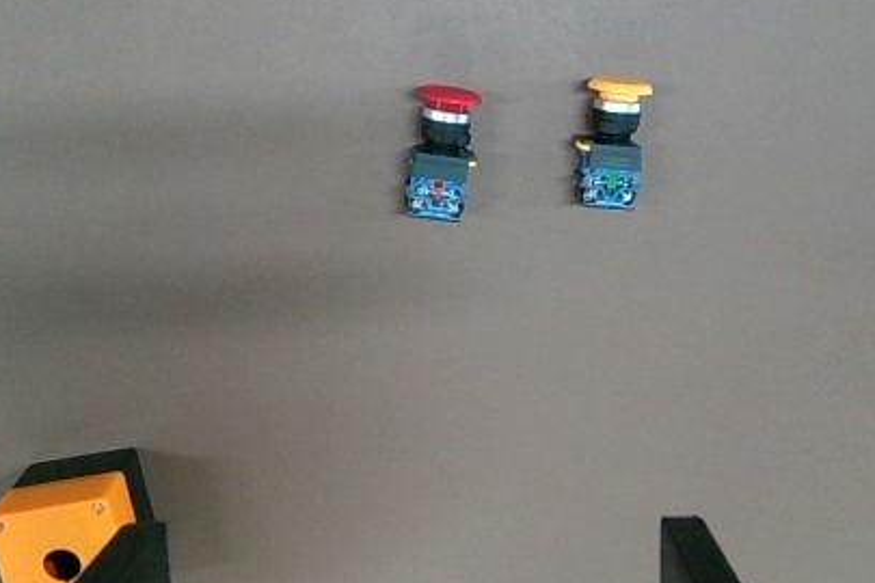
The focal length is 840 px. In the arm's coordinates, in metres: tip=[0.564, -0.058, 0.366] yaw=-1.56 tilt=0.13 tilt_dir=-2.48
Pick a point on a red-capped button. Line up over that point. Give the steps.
Red-capped button: at (448, 98)
Going straight down, the gripper lands at: (399, 198)
Error right in the image ≈ 0.030 m
Error up in the image ≈ 0.063 m
Image right, in the arm's axes = (cos(yaw), sin(yaw)) = (cos(-1.56), sin(-1.56)) = (0.011, -1.000)
Image up, in the arm's axes = (-sin(yaw), cos(yaw)) = (1.000, 0.011)
Move = error right × image right + error up × image up = 0.030 × (0.011, -1.000) + 0.063 × (1.000, 0.011) = (0.063, -0.029) m
Goal = tip + move = (0.564, -0.058) + (0.063, -0.029) = (0.627, -0.087) m
Distance to move = √(0.063² + (-0.029)²) = 0.069 m
Lined up before moving (within 0.02 m)? 0.069 ≥ 0.02, so no
